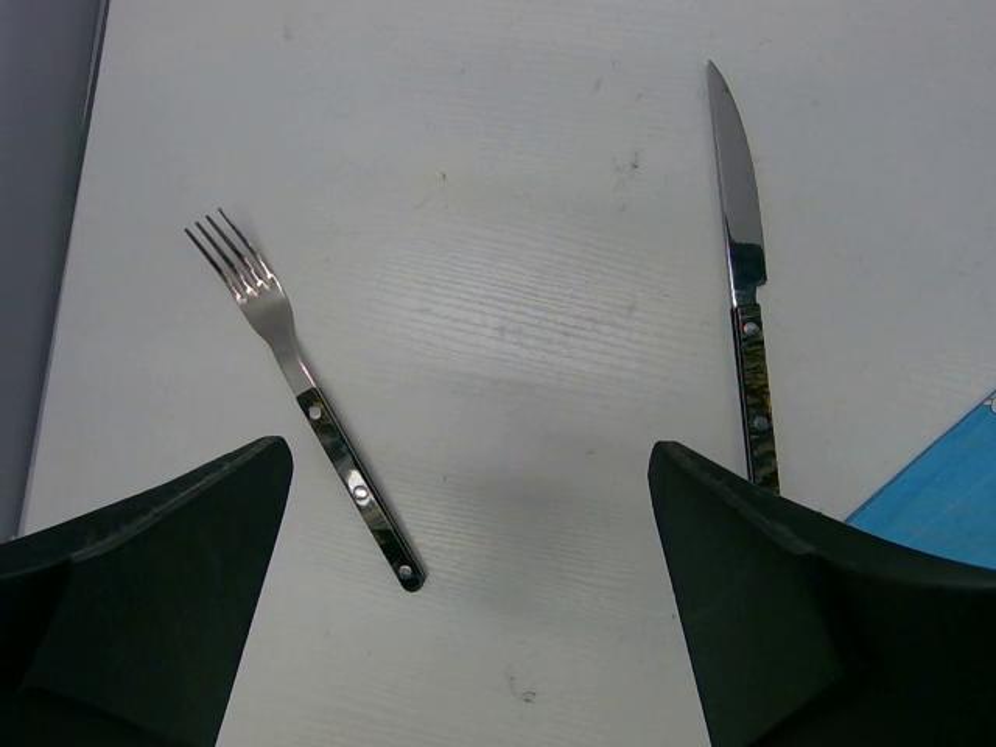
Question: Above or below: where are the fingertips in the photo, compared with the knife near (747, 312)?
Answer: below

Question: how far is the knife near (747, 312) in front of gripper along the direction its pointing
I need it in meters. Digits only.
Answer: 0.131

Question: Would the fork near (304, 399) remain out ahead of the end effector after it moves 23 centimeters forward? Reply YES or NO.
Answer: NO

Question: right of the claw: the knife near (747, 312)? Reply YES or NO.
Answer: YES

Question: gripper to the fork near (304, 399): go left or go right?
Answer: left

